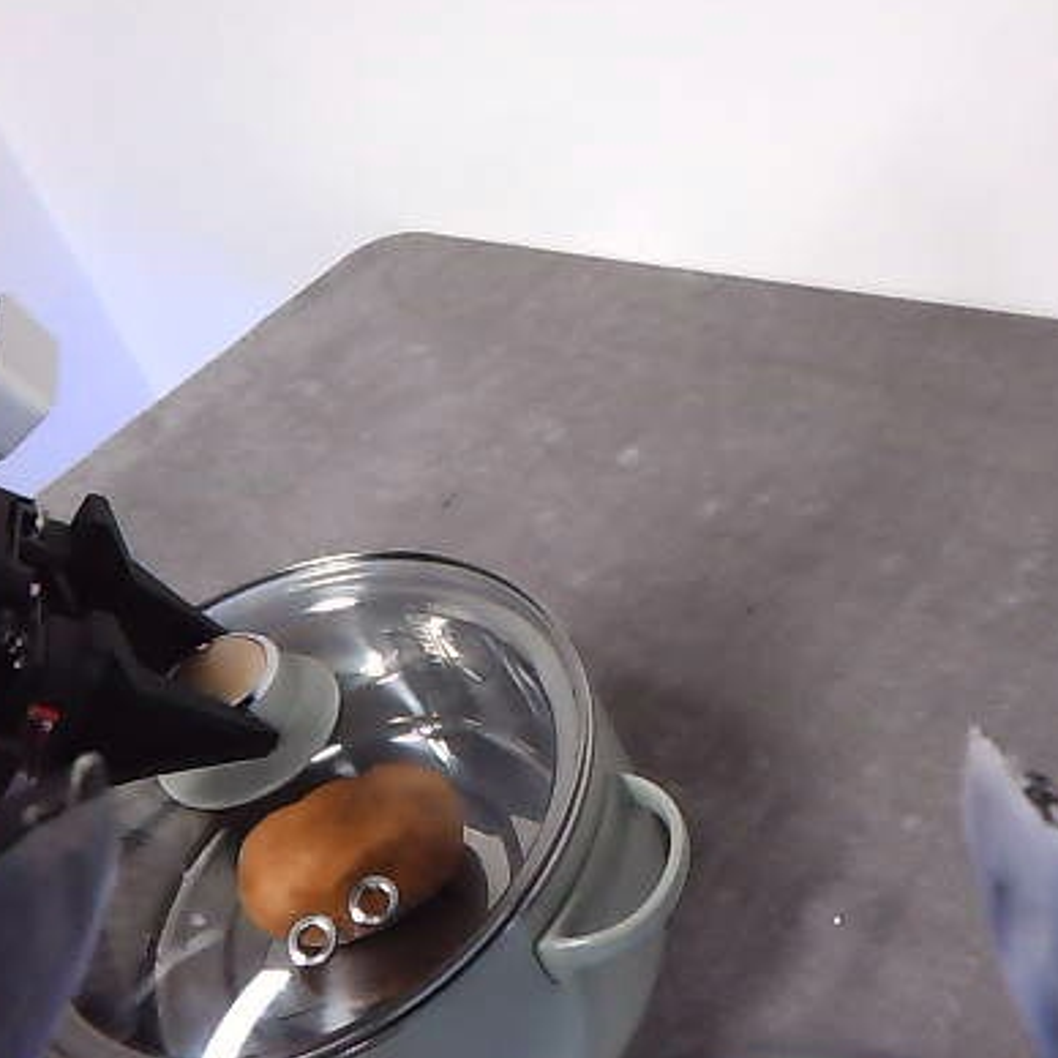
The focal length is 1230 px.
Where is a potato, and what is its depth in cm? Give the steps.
Location: (353, 846)
Endpoints: (244, 909), (458, 802)
Size in the image = √((458 − 244)² + (909 − 802)²) = 239 px
True size ≈ 9.3 cm
Distance = focal length × true size / size in the image = 1230 × 9.3 / 239 = 47.9 cm
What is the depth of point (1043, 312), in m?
0.77
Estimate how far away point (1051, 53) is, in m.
0.66
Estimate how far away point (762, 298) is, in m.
0.87
